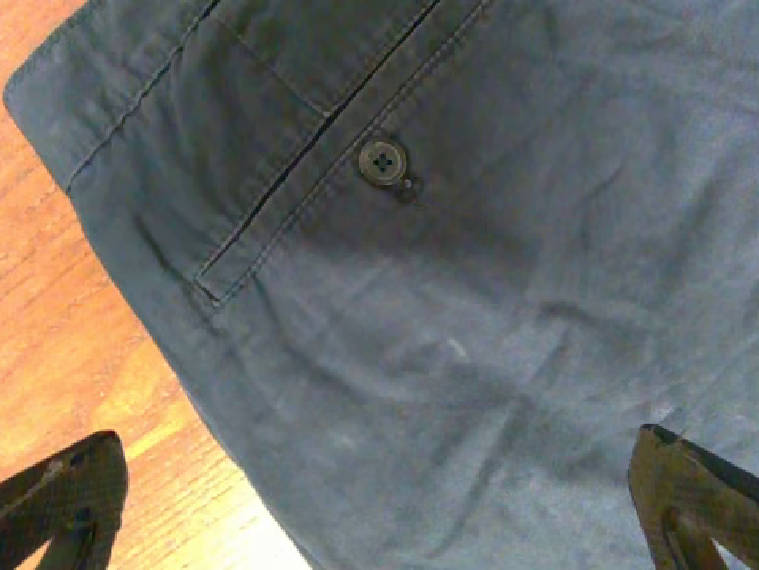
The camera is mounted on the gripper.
Q: What's the distance between the gripper's fingertips and the navy garment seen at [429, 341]? Measure in millimetres. Reply in plain English.
A: Distance is 76 mm.
Q: Project the fingertip-to-button vector onto the approach axis: how long is it? Measure in millimetres. Reply in plain English.
A: Something like 94 mm.
Q: What side-to-side motion aligns the claw with the button? Measure in millimetres. Reply in plain English.
A: It comes to 3 mm right.
Q: Check the wrist cam and decide if the hand goes up or down to aim at the button. Reply in plain English.
A: Nudge it up.
